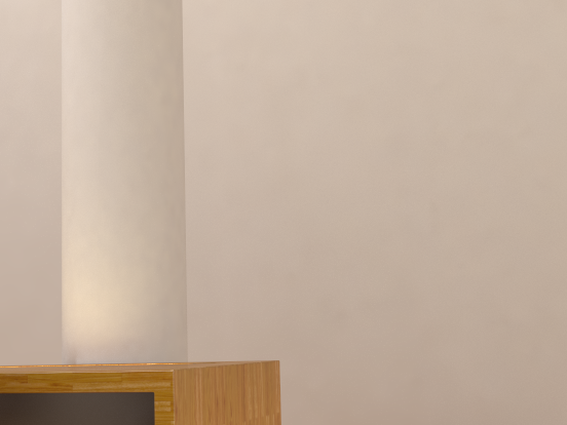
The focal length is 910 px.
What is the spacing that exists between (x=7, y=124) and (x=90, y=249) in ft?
8.23

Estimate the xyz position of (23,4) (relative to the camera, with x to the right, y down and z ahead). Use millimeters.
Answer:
(-1503, -1199, 5286)

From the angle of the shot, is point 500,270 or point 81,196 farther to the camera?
point 500,270

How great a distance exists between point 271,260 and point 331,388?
712 millimetres

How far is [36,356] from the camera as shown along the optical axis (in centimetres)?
497

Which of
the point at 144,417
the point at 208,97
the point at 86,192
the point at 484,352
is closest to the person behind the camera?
the point at 144,417

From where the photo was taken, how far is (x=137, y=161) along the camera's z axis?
302cm

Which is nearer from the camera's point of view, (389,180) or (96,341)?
(96,341)

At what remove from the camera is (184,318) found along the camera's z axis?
3105mm

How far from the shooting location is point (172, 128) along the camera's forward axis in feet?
10.3

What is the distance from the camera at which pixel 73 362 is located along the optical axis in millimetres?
2967

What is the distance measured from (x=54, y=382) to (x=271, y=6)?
3132 millimetres

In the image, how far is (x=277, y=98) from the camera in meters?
4.73

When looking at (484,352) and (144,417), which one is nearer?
(144,417)

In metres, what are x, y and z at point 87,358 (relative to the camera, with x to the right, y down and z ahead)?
(-0.64, 0.48, 2.93)

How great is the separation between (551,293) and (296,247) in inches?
49.2

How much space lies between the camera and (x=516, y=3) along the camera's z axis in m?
4.42

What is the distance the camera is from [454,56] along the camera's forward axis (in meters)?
4.48

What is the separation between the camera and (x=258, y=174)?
4709 mm

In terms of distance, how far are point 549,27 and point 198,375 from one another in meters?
2.95

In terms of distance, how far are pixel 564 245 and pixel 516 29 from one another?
3.49 feet

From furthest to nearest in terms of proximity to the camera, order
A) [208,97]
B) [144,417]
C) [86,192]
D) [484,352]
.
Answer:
[208,97] → [484,352] → [86,192] → [144,417]

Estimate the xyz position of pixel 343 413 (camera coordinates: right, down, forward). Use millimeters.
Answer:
(293, 980, 4414)
